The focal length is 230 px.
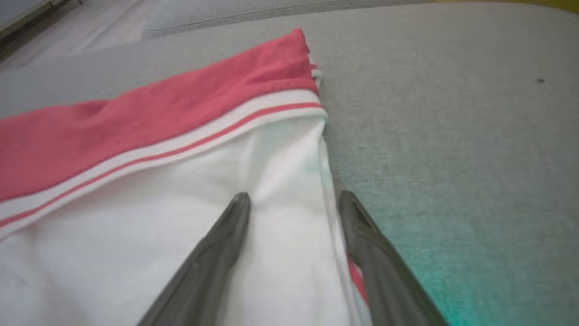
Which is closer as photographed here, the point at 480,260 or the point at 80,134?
the point at 480,260

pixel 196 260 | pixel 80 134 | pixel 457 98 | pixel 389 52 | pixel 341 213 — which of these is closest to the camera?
pixel 196 260

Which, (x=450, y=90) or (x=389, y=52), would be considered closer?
(x=450, y=90)

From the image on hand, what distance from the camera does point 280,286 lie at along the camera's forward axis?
0.252 feet

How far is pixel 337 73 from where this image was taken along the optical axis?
15.9 centimetres

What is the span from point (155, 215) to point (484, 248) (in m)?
0.14

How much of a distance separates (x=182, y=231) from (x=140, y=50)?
0.735ft

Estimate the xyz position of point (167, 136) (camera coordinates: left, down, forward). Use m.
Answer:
(0.060, -0.013, 0.111)

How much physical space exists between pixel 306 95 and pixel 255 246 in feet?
0.25

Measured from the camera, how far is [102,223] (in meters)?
0.10

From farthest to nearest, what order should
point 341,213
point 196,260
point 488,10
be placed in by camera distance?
1. point 488,10
2. point 341,213
3. point 196,260

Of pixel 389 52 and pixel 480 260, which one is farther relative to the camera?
pixel 389 52

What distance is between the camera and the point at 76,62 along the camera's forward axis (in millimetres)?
244

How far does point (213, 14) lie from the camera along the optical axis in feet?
1.36

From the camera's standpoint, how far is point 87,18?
5.874 ft

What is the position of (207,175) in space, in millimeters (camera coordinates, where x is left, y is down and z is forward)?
(38, 6, 104)

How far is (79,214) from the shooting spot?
97 millimetres

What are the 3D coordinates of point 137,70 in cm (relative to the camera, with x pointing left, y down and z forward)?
(13.6, -8.2, 20.5)

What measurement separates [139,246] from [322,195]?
80 millimetres

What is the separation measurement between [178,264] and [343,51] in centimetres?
17.7

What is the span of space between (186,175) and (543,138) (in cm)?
17.8

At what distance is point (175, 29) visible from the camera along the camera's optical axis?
426 mm

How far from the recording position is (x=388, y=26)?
0.20 m
